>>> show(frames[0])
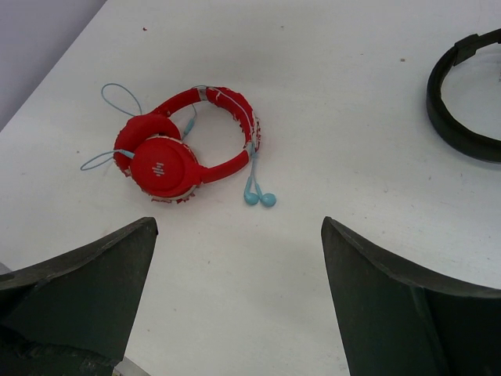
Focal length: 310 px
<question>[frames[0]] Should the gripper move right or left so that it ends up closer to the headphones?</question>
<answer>left</answer>
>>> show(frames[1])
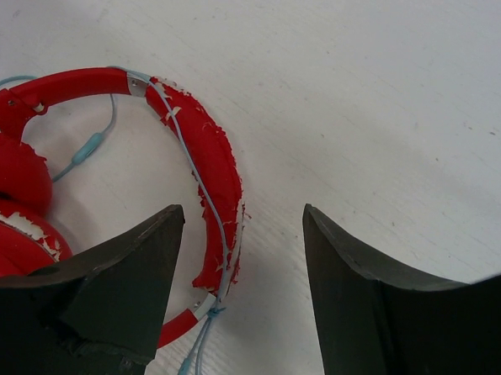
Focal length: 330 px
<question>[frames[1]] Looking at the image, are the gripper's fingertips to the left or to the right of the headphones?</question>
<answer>right</answer>
